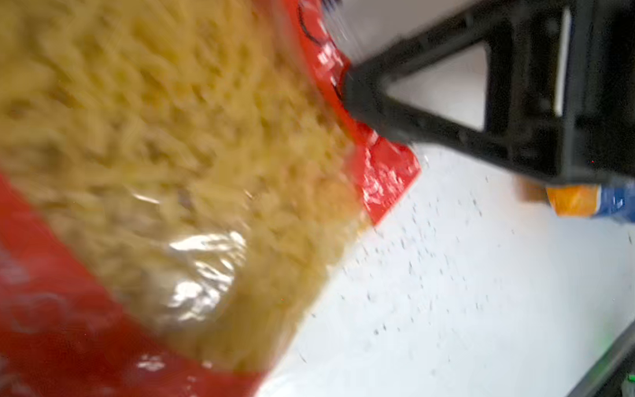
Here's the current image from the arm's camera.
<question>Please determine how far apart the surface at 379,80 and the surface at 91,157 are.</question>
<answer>about 3.8 inches</answer>
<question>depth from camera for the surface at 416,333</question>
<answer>about 8.9 inches</answer>
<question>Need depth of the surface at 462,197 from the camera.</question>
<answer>about 10.8 inches</answer>
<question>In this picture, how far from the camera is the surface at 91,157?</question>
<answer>about 3.7 inches</answer>
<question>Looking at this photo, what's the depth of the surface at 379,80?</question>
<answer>about 5.5 inches</answer>
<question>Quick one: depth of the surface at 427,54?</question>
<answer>about 5.5 inches</answer>
